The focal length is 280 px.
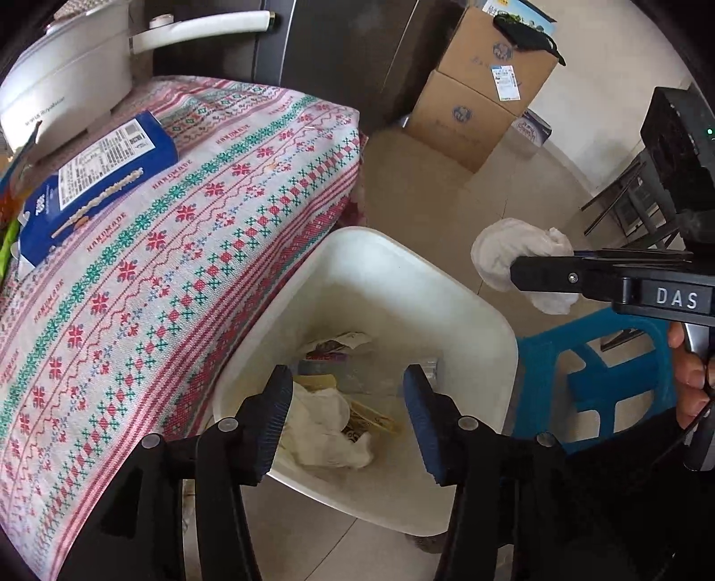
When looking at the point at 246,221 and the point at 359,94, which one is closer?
the point at 246,221

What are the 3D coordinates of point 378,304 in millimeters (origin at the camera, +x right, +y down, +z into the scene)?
(33, 3, 317)

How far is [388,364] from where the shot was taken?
0.35 m

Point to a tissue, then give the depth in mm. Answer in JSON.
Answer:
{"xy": [329, 427], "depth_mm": 235}

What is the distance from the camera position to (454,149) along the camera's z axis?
86.3 cm

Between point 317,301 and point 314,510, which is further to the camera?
point 314,510

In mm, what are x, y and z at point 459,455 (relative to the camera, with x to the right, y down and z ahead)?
(30, 43, 64)

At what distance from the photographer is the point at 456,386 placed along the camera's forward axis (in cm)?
29.6

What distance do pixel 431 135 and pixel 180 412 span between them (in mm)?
1076

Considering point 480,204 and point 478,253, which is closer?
point 478,253

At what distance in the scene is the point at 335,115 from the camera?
0.22 meters

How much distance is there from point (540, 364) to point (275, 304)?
51.8 cm

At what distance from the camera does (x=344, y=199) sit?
0.716ft

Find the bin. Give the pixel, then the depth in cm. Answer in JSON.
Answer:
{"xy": [447, 320], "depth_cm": 28.8}

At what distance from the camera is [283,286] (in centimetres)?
19.2

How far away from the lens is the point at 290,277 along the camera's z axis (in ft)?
0.64

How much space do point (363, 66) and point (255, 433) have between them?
71.4cm

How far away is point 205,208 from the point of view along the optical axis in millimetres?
160

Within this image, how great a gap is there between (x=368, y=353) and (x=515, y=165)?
4.691 ft
